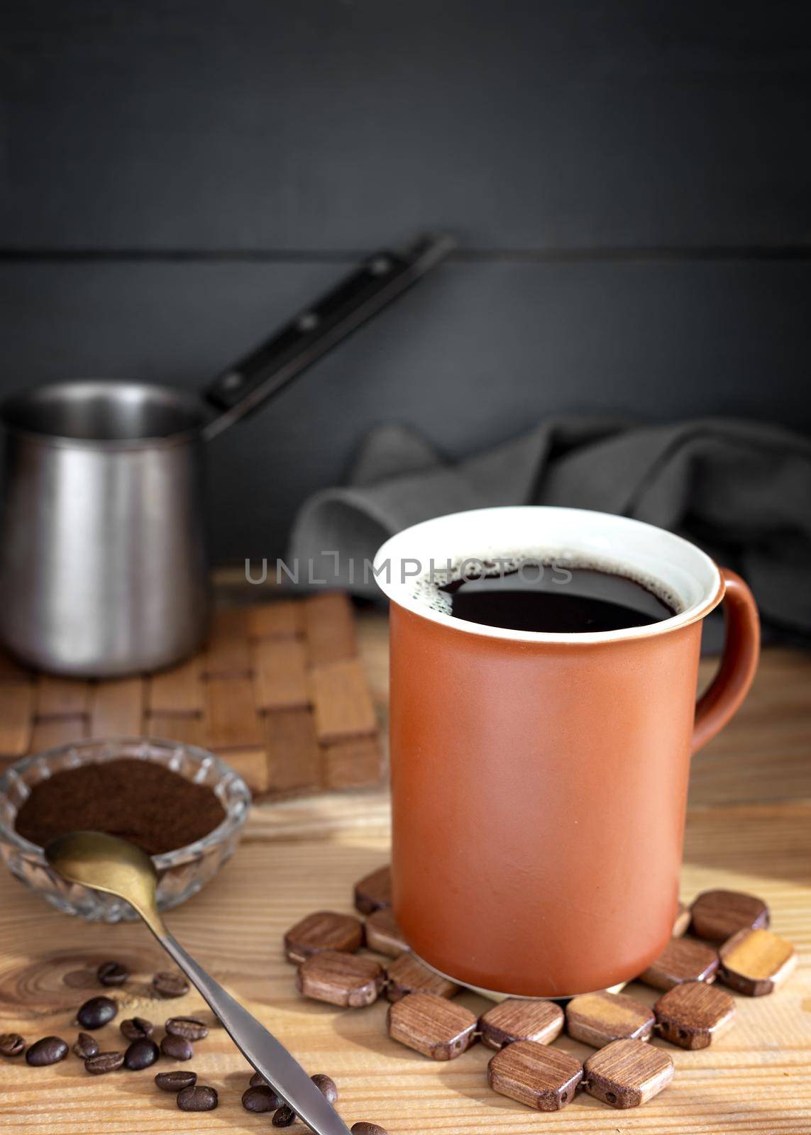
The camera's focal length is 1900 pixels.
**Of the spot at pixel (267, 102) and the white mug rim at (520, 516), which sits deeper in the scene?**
the spot at pixel (267, 102)

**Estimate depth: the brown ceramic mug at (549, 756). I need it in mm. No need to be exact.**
428 mm

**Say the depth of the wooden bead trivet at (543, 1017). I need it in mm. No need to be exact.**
446 mm

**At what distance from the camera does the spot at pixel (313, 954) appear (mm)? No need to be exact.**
470 mm

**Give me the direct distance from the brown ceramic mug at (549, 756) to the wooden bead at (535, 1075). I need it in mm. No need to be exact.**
72 mm

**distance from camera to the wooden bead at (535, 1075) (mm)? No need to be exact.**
428 mm

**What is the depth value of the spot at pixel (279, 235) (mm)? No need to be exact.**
706 mm

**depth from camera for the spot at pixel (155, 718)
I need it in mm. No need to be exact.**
596 mm

